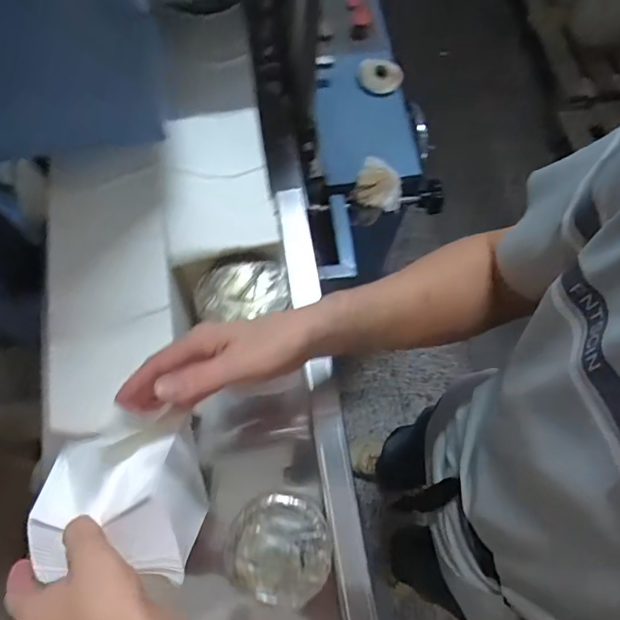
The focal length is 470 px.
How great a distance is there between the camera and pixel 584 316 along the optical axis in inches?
12.53

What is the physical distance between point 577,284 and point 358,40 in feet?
2.650

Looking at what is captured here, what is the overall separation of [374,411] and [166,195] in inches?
45.76

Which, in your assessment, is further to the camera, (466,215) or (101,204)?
(466,215)

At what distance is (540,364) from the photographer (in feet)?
1.161

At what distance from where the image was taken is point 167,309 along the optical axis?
1.482 ft

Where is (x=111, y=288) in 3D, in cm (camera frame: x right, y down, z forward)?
(-19.1, -2.1, 45.3)

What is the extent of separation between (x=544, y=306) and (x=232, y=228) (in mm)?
291

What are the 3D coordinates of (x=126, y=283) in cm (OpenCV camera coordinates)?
(-17.7, -2.5, 45.6)

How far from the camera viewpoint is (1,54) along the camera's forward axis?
1.325 feet

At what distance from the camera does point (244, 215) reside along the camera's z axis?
0.490m

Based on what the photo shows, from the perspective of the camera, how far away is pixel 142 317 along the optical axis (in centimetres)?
45.1

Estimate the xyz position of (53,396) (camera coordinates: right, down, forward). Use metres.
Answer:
(-0.234, 0.080, 0.423)

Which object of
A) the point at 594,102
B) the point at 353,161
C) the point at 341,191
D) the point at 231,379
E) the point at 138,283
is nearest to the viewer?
the point at 231,379

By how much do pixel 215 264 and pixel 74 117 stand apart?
0.614ft

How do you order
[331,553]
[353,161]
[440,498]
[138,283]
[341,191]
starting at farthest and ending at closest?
[353,161]
[341,191]
[440,498]
[138,283]
[331,553]

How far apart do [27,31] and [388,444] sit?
106.5 centimetres

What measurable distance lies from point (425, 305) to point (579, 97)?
1.977 m

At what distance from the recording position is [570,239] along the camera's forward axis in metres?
0.348

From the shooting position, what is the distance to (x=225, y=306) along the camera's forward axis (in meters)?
0.469

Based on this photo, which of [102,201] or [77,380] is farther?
[102,201]

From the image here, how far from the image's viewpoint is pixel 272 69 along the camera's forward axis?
73.8 cm
